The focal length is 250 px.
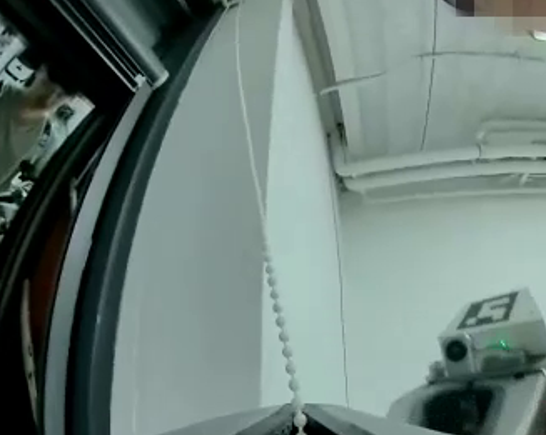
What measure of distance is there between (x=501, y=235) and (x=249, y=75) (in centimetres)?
208.8

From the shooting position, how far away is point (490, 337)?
0.141 metres

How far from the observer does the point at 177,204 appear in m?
0.389

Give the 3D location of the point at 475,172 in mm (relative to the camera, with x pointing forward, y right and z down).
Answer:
(1543, 1434, -406)

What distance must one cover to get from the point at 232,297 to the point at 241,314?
0.075 ft

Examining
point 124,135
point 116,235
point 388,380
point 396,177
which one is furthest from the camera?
point 396,177

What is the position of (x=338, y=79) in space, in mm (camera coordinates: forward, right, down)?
(1394, 349, -806)

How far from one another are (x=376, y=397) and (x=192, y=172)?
1.663m

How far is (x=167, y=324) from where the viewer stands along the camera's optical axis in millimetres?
287

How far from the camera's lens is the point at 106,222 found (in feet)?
1.248

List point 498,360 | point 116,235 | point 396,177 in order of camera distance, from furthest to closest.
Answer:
point 396,177 > point 116,235 > point 498,360

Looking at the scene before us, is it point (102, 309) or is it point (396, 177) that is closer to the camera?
point (102, 309)

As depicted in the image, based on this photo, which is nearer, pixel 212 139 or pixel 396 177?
pixel 212 139

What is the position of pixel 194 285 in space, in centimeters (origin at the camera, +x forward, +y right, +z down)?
(30.0, -9.9, 8.1)

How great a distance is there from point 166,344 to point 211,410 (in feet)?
0.335

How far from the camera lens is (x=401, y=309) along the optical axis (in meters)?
1.511

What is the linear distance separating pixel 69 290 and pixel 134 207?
16.9 centimetres

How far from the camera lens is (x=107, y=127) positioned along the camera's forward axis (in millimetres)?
501

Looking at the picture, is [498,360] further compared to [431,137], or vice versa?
[431,137]

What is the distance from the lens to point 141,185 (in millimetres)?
437

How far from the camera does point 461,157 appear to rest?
4.848 ft

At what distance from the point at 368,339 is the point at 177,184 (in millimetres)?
1580

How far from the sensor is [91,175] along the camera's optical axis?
38.5cm
